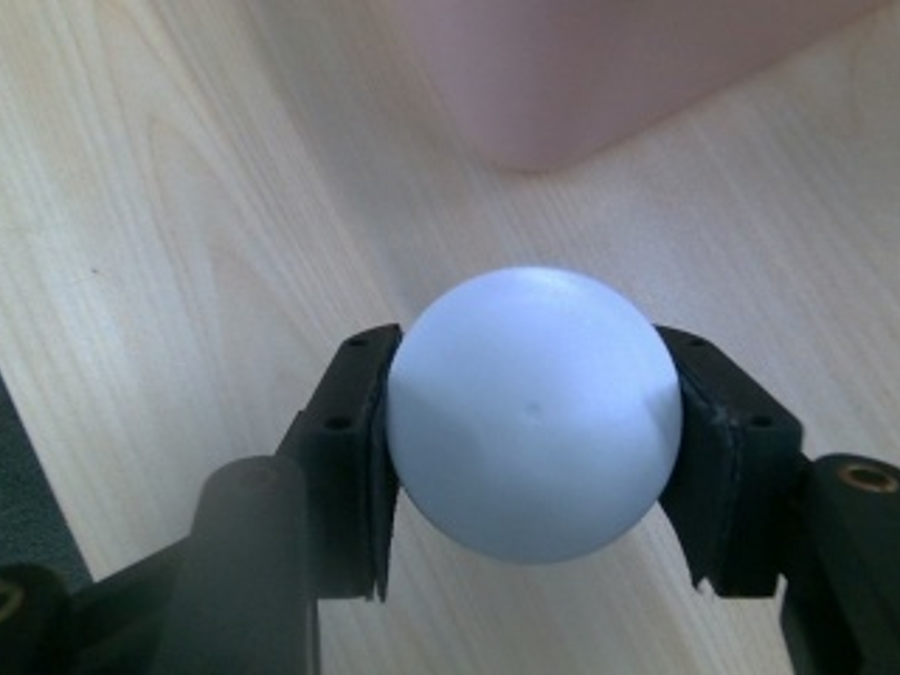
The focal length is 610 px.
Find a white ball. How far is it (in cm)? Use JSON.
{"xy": [535, 397], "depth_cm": 8.2}
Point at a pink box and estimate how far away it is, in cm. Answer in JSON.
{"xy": [561, 74], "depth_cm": 16.3}
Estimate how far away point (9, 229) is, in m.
0.171
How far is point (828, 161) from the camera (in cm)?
15.9
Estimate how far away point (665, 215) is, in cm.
16.1
